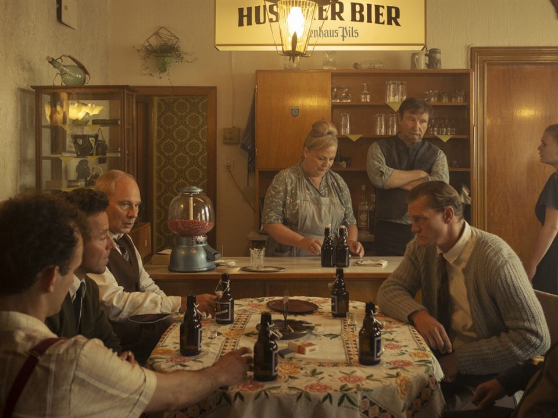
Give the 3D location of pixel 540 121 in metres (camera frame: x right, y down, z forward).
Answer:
(2.52, -0.85, 6.46)

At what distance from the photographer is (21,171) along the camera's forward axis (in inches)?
186

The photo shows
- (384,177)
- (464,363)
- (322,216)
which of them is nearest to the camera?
(464,363)

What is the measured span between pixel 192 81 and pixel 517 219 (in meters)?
3.43

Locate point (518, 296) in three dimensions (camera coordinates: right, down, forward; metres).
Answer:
(0.86, 0.32, 2.42)

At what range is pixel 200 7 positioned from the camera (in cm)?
650

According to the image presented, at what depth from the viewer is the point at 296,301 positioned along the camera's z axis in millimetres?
2854

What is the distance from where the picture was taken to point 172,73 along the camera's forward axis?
6543 millimetres

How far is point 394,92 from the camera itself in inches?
237

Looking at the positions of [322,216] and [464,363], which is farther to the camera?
[322,216]

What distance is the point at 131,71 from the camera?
258 inches

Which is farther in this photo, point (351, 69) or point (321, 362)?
point (351, 69)

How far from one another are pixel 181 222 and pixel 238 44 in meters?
1.17

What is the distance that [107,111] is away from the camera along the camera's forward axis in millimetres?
5167

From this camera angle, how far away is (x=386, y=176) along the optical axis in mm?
5000

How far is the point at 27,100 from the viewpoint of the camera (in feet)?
15.9

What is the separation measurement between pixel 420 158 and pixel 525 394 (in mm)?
3212

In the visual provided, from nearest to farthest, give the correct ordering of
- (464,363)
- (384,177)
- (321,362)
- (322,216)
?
(321,362)
(464,363)
(322,216)
(384,177)

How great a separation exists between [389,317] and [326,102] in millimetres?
3677

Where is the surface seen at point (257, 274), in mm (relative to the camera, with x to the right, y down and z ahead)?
(-115, 354, 3627)

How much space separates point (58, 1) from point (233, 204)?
2456 millimetres

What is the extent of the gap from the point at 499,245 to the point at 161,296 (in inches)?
55.3

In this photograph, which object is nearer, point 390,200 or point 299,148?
point 390,200
